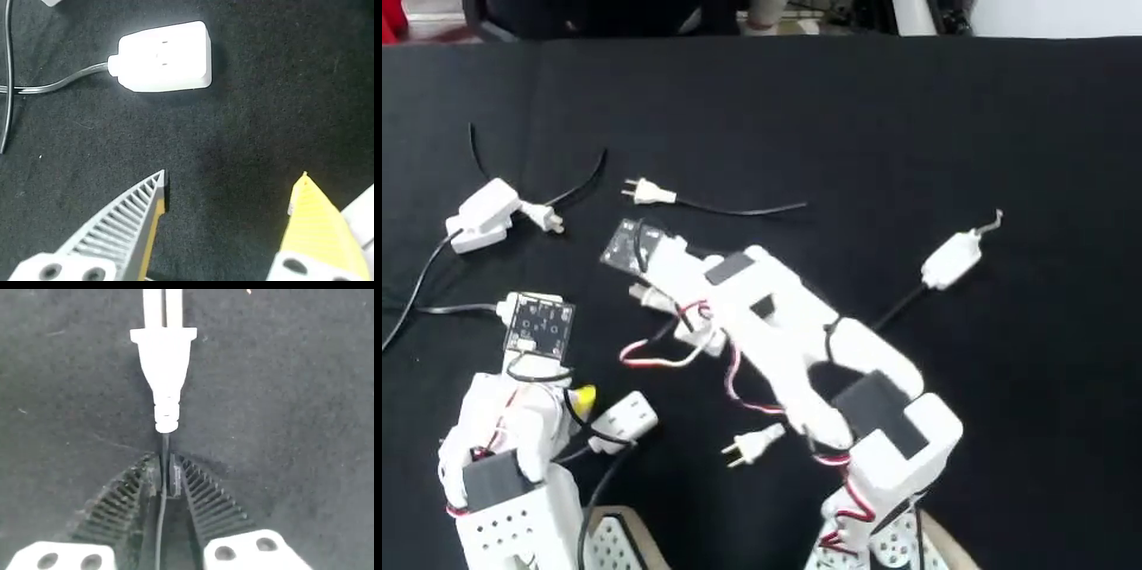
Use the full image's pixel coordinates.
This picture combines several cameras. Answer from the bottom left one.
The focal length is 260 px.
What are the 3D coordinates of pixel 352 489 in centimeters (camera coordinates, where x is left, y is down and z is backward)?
(-8.0, 3.0, -13.2)

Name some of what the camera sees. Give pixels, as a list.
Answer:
- cord (166, 442)

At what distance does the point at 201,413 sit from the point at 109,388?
0.041 m

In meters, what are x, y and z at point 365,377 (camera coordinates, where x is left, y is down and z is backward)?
(-0.077, -0.023, -0.117)

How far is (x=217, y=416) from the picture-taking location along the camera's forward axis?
11.9 cm

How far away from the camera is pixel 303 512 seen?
13.4 cm

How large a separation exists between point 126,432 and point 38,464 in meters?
0.042

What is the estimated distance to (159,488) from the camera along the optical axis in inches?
4.73

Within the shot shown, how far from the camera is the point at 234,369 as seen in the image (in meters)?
0.113

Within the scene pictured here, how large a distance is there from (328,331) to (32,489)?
0.484 feet

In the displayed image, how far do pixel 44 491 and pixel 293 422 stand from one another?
119mm

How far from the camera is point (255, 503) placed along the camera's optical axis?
0.432 ft

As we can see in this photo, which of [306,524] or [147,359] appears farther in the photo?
[306,524]

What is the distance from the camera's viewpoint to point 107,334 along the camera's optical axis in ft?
0.345

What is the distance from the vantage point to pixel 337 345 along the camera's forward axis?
11.2 cm

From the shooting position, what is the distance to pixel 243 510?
0.092 metres

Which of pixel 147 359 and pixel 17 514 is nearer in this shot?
pixel 147 359
